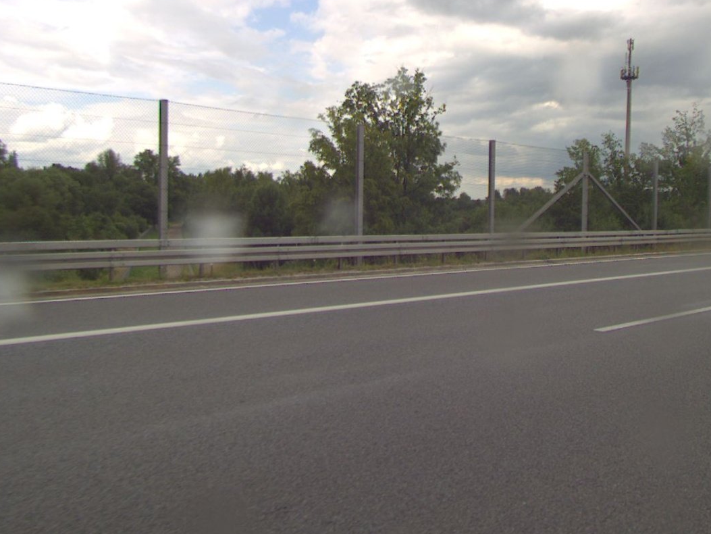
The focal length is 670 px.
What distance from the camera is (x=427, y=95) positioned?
42789mm

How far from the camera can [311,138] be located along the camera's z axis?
3917cm

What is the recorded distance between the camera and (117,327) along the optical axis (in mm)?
8859

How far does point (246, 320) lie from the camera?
9.54 metres

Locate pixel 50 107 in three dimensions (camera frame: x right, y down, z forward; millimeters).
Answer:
(-6302, -3170, 13841)

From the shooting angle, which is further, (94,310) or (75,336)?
(94,310)

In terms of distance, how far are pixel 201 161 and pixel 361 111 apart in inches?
874

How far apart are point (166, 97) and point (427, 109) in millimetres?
28078

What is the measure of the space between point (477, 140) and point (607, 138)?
49.4m

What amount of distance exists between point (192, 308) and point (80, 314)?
5.19ft

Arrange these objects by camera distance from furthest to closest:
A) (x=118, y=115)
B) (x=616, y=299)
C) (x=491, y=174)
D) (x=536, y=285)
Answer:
1. (x=491, y=174)
2. (x=118, y=115)
3. (x=536, y=285)
4. (x=616, y=299)

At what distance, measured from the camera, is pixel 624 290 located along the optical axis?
42.5 ft

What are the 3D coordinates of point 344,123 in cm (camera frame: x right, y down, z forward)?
(-59, -778, 3730)

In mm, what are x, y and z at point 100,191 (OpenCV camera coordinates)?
(-5611, -1605, 14825)

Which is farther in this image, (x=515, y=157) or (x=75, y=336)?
(x=515, y=157)

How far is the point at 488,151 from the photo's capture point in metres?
22.8

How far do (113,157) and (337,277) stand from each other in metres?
5.61

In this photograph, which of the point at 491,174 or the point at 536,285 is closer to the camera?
the point at 536,285

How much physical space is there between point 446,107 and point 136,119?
107 ft

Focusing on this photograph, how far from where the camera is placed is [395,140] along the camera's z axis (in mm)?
41060

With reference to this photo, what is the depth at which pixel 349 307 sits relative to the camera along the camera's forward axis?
1072cm

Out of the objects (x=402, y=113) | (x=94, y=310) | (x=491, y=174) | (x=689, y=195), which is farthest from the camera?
(x=689, y=195)

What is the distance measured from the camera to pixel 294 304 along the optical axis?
1099cm
